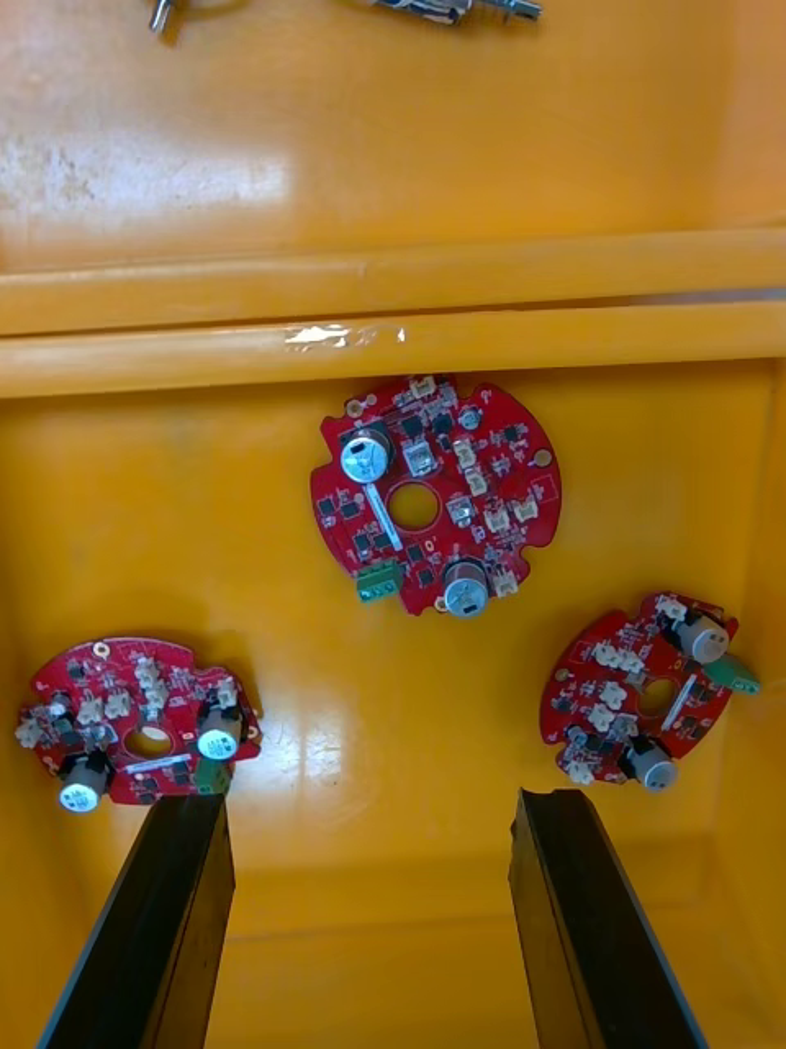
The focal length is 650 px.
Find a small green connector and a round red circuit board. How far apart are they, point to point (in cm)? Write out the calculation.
Small green connector: at (377, 581), depth ≈ 23.9 cm
Round red circuit board: at (492, 479), depth ≈ 23.3 cm
Difference in the image plane ≈ 5.6 cm
Depth difference = 23.9 - 23.3 = 0.6 cm
Distance = sqrt(difference in the image plane^2 + depth difference^2) = sqrt(5.6^2 + 0.6^2) = 5.6 cm
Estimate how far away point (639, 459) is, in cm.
24.6
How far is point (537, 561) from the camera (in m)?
0.256
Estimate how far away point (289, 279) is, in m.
0.163
